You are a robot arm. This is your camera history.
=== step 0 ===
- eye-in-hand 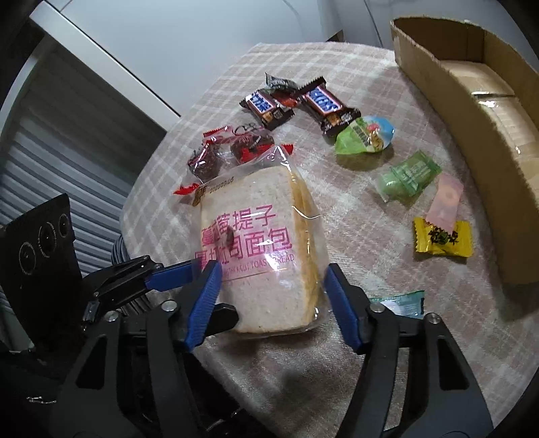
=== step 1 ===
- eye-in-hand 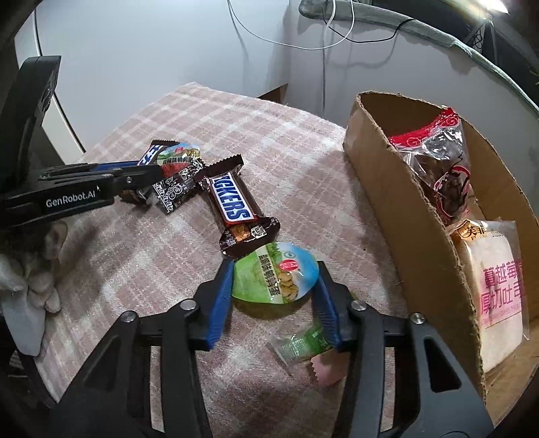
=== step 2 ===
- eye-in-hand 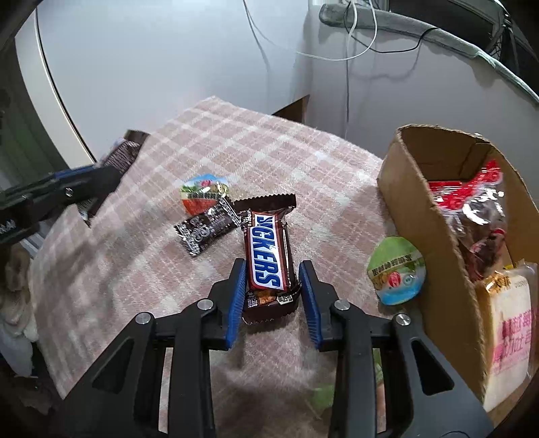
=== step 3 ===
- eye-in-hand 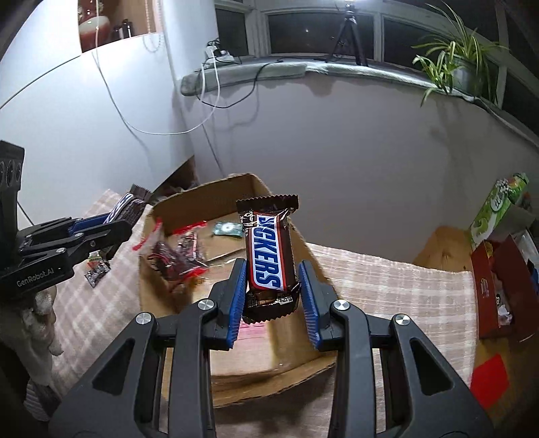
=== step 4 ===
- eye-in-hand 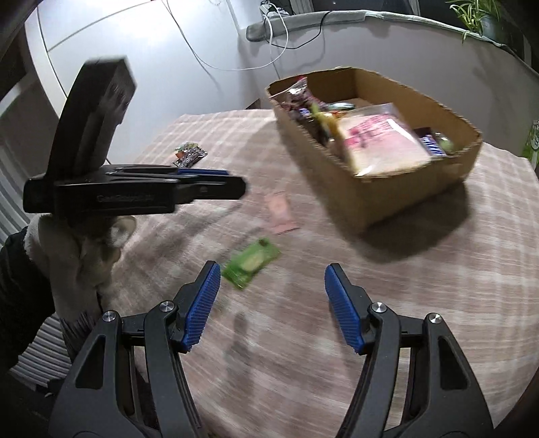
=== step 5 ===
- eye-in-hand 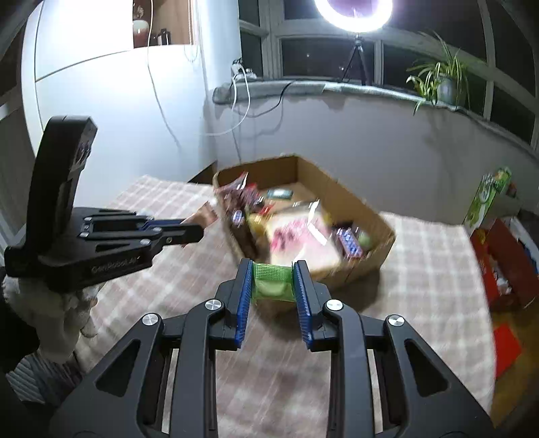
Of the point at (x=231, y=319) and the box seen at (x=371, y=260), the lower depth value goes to the point at (x=231, y=319).
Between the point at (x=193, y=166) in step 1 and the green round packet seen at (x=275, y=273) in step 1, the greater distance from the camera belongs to the point at (x=193, y=166) in step 1.
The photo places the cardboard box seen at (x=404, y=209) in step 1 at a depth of 9.9 centimetres.
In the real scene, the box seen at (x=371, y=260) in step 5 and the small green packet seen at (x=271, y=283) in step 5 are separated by 12.9 centimetres, point to point.
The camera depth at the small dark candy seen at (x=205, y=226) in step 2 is 15.2 centimetres.
